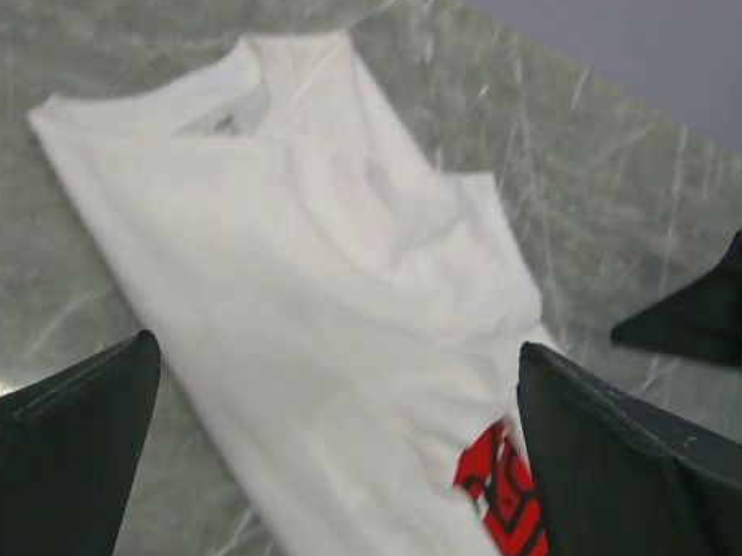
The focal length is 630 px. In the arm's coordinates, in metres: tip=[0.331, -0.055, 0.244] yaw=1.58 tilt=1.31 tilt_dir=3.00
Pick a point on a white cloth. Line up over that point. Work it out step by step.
White cloth: pixel (336, 293)
Going straight down, the gripper lands at: (147, 455)
Gap right in the image ≈ 0.107 m
Gap up in the image ≈ 0.112 m
Image right, in the arm's axes = (cos(yaw), sin(yaw)) = (cos(1.58), sin(1.58)) = (-0.009, 1.000)
Image up, in the arm's axes = (-sin(yaw), cos(yaw)) = (-1.000, -0.009)
Move = gap right · image right + gap up · image up = 0.107 · (-0.009, 1.000) + 0.112 · (-1.000, -0.009) = (-0.113, 0.106) m
Goal = tip + move = (0.331, -0.055) + (-0.113, 0.106) = (0.218, 0.051) m
Length of the move = √((-0.113)² + 0.106²) = 0.155 m
Lined up before moving (within 0.02 m)? 0.155 ≥ 0.02, so no
